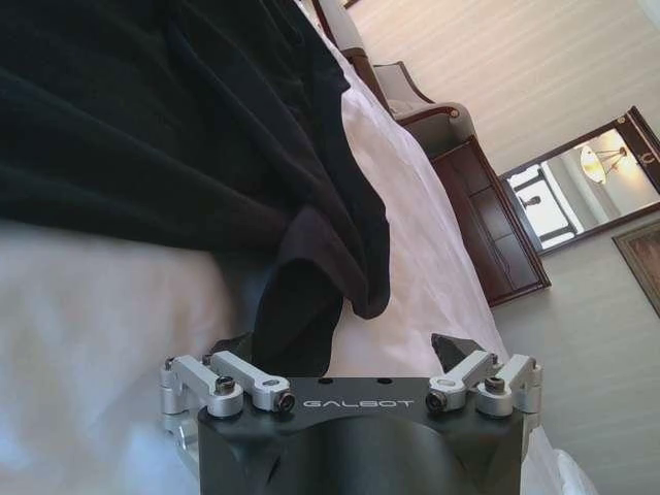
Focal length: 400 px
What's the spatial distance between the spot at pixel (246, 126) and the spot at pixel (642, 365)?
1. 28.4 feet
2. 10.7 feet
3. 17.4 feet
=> 2
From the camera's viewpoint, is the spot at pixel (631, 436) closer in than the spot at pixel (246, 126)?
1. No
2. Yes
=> 1
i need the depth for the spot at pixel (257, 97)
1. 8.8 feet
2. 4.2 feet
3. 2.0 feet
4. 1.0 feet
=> 4
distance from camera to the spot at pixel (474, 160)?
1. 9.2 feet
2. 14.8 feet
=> 1
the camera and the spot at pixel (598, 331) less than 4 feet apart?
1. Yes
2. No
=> 2
